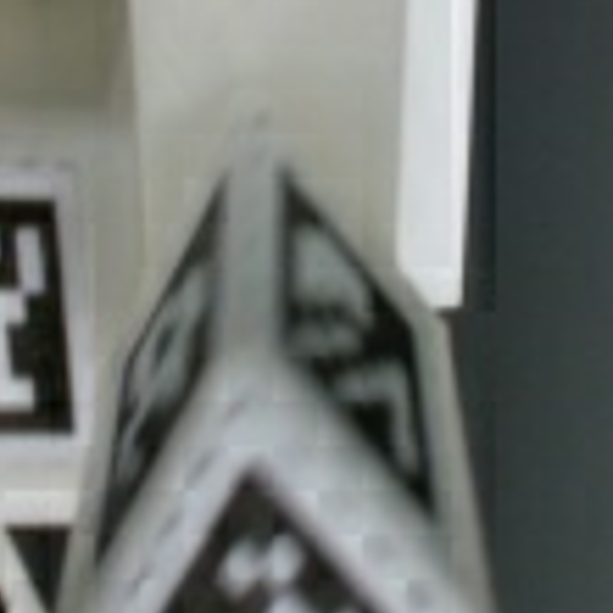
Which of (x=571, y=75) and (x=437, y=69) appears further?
(x=571, y=75)

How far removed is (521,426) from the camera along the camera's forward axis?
23.5 centimetres

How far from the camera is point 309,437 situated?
0.072m

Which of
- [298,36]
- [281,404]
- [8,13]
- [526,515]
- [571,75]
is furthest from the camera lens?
[526,515]

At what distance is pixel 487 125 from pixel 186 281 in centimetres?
13.8

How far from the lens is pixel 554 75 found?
0.671ft

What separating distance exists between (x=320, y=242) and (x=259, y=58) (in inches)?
0.60

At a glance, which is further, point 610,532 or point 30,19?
point 610,532

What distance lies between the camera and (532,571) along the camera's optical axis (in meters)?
0.250

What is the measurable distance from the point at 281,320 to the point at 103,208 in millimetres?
35

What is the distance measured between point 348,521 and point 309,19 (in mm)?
33

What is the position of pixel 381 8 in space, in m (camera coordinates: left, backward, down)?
(-0.008, -0.092, -0.018)

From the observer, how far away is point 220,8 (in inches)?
3.64

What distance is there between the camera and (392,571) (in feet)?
0.251

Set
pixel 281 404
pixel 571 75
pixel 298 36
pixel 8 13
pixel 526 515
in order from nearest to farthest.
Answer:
1. pixel 281 404
2. pixel 298 36
3. pixel 8 13
4. pixel 571 75
5. pixel 526 515

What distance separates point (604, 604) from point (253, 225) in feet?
0.659

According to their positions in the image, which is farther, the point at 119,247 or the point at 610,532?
the point at 610,532

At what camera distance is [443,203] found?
181mm

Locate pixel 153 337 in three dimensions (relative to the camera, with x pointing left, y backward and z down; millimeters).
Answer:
(14, -79, 2)

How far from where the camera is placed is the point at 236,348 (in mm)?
72

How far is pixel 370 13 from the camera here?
92 millimetres

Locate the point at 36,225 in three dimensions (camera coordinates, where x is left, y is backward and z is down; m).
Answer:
(0.031, -0.103, -0.005)
